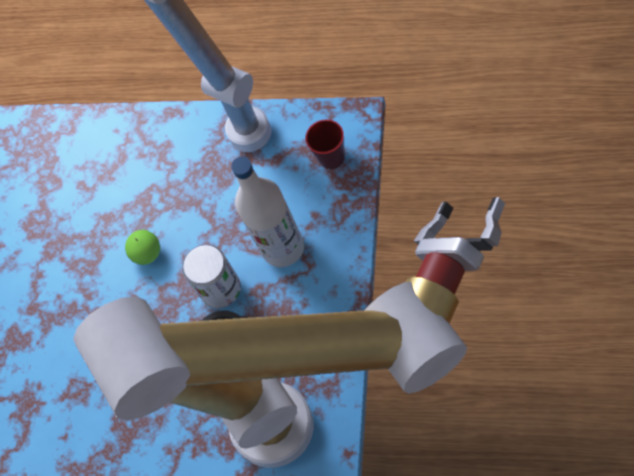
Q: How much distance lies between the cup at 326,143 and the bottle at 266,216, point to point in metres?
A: Approx. 0.29 meters
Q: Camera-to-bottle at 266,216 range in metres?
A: Approx. 1.76 meters
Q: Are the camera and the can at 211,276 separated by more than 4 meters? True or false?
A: False
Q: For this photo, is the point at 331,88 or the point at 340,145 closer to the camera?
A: The point at 340,145
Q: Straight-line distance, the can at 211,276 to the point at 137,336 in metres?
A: Approx. 0.50 meters
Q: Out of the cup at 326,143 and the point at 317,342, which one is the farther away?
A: The cup at 326,143
